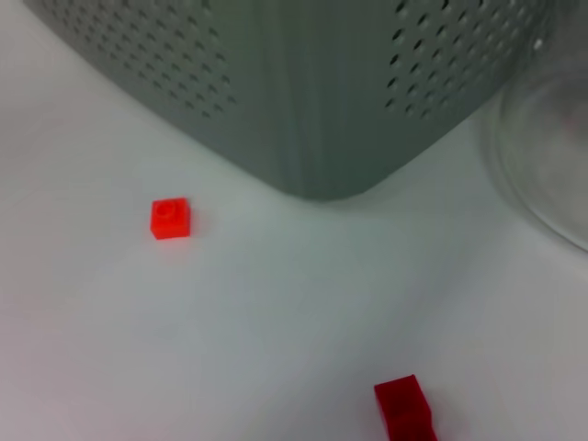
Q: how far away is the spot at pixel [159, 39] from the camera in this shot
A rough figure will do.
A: 22cm from the camera.
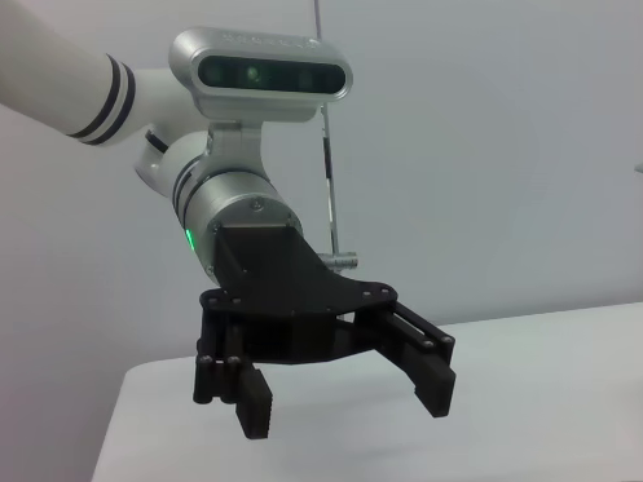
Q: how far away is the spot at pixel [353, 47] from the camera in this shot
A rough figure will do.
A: 82cm from the camera.
